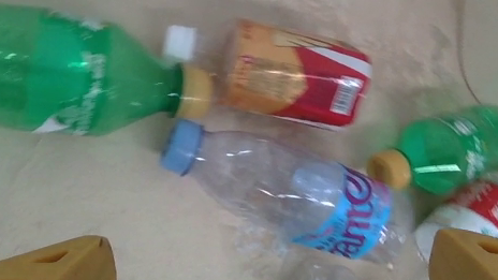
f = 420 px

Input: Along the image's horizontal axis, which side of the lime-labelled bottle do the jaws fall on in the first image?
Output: left
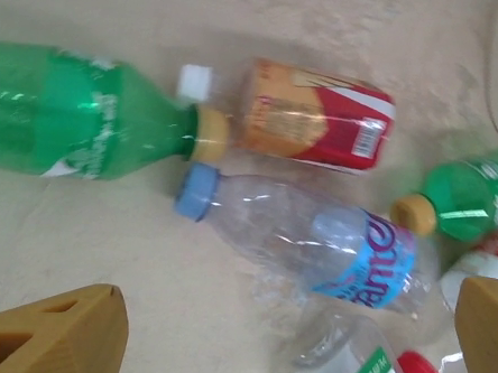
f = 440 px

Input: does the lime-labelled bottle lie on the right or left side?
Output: right
